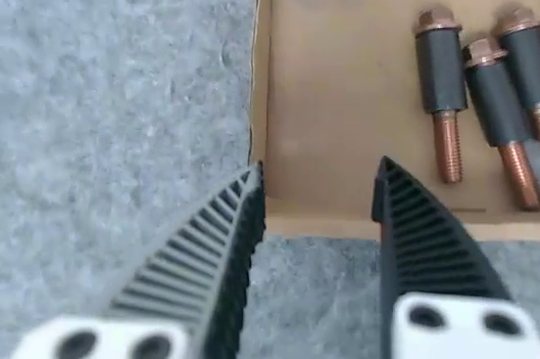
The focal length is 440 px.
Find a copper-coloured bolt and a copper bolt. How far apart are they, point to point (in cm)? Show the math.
Copper-coloured bolt: pixel (436, 28), depth: about 21.5 cm
Copper bolt: pixel (445, 119), depth: about 21.5 cm
Difference in the image plane: about 4.4 cm
Depth difference = 21.5 - 21.5 = 0.0 cm
Distance = sqrt(difference in the image plane^2 + depth difference^2) = sqrt(4.4^2 + 0.0^2) = 4.4 cm
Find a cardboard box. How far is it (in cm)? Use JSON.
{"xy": [336, 99], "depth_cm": 22.7}
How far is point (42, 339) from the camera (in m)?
0.071
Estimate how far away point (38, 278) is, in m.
0.208
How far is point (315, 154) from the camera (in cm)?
22.4
